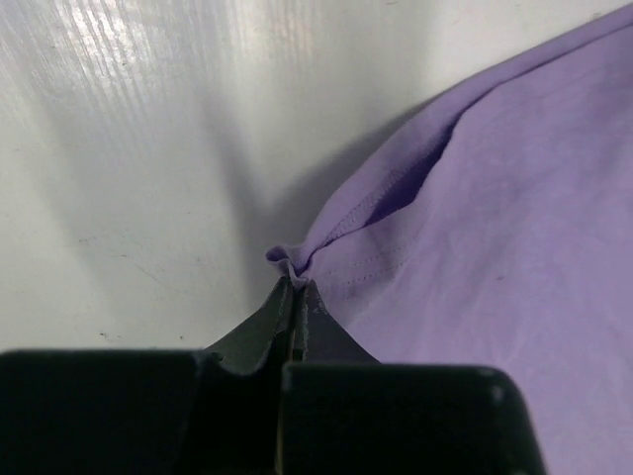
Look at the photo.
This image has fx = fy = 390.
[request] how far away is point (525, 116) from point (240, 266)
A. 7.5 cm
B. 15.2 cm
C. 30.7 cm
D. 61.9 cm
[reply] B
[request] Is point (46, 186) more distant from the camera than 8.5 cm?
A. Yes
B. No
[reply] A
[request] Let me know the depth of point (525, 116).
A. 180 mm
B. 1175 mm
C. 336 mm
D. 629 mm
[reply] A
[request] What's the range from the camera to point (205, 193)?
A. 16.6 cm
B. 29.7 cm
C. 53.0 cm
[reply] A
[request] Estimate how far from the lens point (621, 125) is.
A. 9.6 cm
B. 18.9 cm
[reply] B
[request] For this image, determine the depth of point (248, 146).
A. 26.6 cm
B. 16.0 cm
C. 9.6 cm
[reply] B
